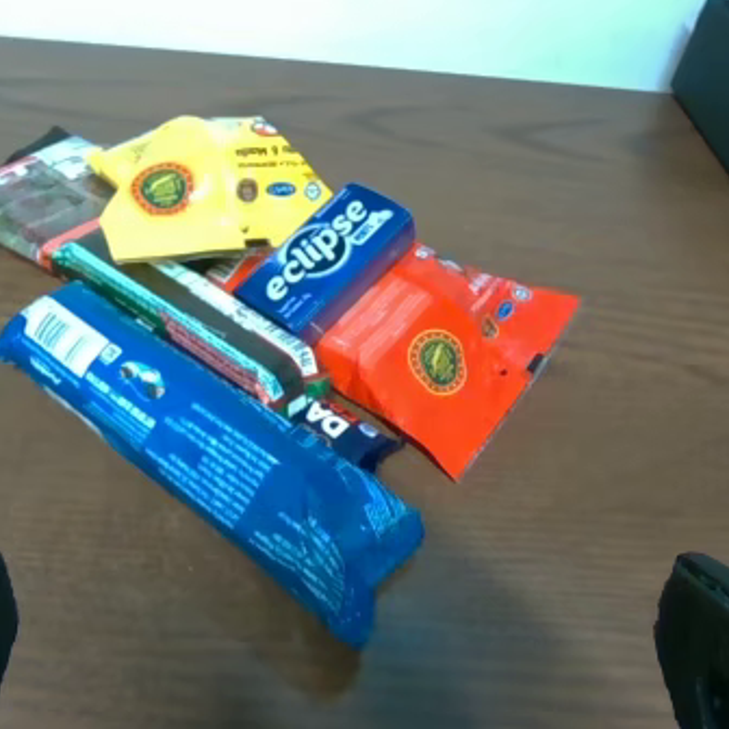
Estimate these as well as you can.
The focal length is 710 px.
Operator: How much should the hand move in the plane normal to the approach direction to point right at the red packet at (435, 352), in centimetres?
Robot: Move 4.3 centimetres right and 6.3 centimetres down.
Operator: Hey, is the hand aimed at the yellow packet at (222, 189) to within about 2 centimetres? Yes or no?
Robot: No.
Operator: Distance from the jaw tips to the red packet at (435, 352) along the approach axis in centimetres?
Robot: 19.1 centimetres along the approach axis.
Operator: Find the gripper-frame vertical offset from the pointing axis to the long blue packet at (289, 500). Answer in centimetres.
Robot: Shift 7.5 centimetres down.
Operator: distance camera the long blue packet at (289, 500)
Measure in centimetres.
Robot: Roughly 22.8 centimetres.
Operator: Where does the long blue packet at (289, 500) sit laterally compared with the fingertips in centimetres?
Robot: Looks like 1.3 centimetres left.
